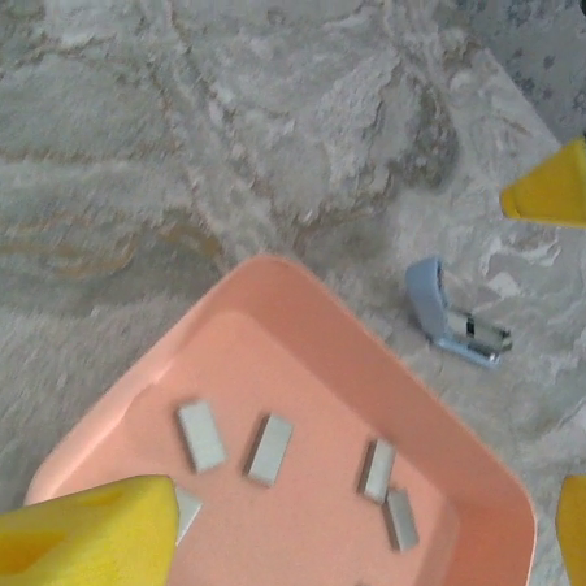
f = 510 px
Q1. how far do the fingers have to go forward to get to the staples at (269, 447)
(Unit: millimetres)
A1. Around 98 mm to go.

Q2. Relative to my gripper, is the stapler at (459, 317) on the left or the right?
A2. Should be right.

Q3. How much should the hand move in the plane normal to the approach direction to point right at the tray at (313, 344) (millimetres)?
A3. To line the gripper up with the tray at (313, 344) in its own frame, it should move 24 mm to the left and 41 mm down.

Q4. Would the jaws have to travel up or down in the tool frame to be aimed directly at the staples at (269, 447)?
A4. You'd move down.

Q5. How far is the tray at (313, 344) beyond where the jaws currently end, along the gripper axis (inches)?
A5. About 5.2 in, forward only.

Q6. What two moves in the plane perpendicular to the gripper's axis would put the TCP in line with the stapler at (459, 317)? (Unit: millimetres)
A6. It's 55 mm to the right and 60 mm down in the gripper's frame.

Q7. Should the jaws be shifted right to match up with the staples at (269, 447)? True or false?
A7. False.

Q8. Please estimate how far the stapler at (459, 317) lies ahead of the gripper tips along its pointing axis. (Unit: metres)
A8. 0.202 m more.

